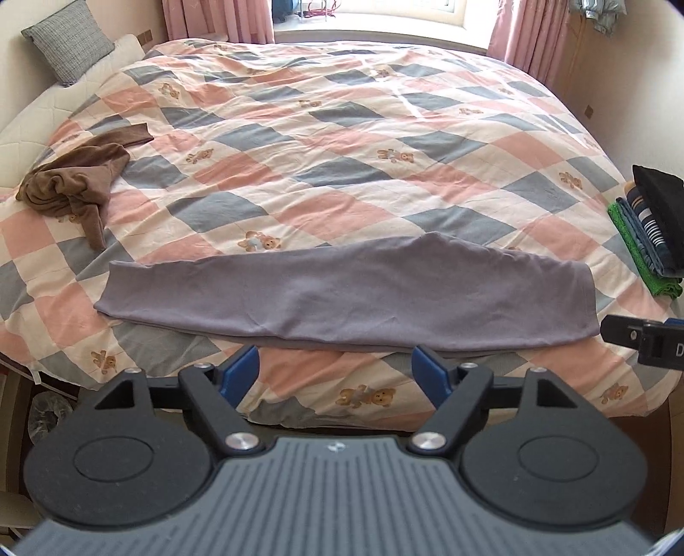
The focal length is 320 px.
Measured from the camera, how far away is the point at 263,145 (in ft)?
2.337

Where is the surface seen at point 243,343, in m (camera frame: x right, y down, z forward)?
(-0.132, 0.097, 0.434)

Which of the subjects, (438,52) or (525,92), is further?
(438,52)

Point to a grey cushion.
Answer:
(69, 43)

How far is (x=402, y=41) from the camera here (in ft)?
5.403

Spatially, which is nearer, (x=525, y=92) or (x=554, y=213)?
(x=554, y=213)

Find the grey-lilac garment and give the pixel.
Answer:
(342, 294)

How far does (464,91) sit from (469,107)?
0.147m

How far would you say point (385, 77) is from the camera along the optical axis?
96.3 centimetres

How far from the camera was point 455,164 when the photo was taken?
2.238 ft

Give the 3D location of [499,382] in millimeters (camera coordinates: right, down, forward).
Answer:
(50, 33, 86)

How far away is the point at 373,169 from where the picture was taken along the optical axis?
661 millimetres

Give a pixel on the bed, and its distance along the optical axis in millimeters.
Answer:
(342, 141), 725 millimeters

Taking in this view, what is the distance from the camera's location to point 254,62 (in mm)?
1024

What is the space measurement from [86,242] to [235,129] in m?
0.469

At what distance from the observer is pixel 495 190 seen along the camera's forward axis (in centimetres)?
63.2

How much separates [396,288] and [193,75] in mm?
1004

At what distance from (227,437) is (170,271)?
50.4 cm

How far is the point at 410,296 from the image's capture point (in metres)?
0.470

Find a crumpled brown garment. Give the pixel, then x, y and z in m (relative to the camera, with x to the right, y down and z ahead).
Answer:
(77,180), at (-0.530, -0.192, 0.474)
